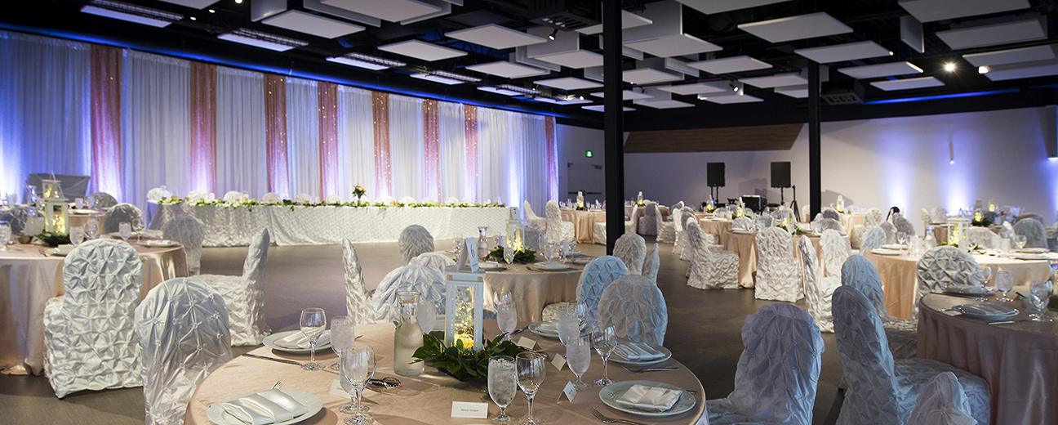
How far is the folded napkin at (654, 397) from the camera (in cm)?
158.1
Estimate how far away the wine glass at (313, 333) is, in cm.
188.6
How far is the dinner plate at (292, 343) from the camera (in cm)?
207.2
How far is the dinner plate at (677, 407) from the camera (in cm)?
160.4
